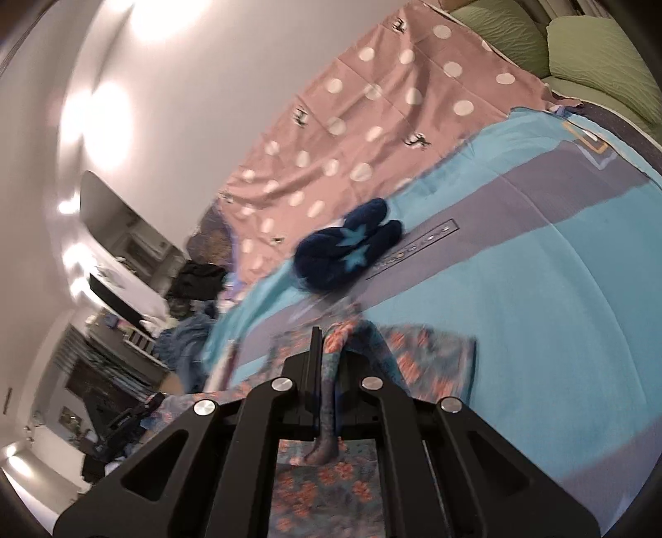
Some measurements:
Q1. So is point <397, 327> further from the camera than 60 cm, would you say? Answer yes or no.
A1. no

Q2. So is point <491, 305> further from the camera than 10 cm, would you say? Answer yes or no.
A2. yes

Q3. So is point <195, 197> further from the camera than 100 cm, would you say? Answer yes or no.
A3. yes

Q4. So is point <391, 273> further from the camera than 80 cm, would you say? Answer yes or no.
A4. no

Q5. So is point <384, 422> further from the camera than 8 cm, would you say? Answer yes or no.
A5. no

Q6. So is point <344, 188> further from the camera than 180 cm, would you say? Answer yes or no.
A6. no

